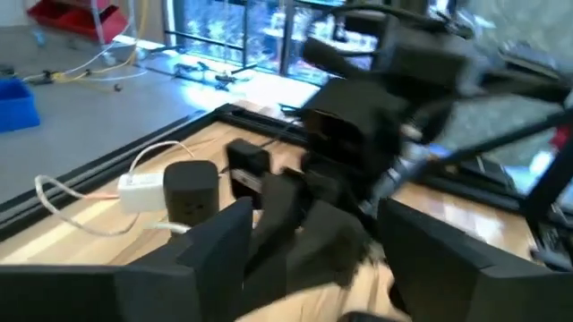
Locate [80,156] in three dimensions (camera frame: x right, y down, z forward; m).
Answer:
(-1.427, -0.050, 1.959)

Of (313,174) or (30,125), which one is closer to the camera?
(313,174)

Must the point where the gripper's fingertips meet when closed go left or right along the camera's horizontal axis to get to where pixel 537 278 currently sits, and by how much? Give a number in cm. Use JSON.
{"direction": "right", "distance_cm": 2.9}

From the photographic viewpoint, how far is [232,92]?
317.3cm

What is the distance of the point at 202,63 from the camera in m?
3.618

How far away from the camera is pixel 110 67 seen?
3456 mm

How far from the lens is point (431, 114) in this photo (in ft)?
0.695

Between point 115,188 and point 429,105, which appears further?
point 115,188

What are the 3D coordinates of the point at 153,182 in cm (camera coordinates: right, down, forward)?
(-15.1, 2.0, 32.1)

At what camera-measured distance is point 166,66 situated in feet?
11.773

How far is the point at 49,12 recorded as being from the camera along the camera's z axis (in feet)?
11.256

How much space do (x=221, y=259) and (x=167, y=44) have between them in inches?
172.50

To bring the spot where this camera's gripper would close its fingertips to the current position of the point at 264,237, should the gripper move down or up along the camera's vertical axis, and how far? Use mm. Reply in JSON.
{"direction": "down", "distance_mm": 28}

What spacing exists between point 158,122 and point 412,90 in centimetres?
258.4

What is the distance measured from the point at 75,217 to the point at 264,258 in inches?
16.90

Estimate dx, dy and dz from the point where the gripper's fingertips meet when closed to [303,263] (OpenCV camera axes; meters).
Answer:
(-0.002, 0.039, 0.060)

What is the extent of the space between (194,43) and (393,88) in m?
4.051

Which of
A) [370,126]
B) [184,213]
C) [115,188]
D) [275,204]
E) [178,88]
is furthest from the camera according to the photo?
[178,88]

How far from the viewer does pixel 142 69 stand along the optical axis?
357.3 cm

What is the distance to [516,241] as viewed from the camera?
1.763 ft

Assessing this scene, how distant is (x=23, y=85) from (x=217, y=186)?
9.756ft

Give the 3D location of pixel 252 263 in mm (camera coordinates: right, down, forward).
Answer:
(-22, 59, 173)

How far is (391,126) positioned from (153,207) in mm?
276

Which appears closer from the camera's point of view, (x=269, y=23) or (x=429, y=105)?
(x=429, y=105)

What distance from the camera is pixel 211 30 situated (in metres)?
3.593

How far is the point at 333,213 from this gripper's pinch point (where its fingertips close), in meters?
0.069

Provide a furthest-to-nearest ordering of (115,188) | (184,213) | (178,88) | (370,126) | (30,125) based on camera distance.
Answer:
1. (178,88)
2. (30,125)
3. (115,188)
4. (184,213)
5. (370,126)
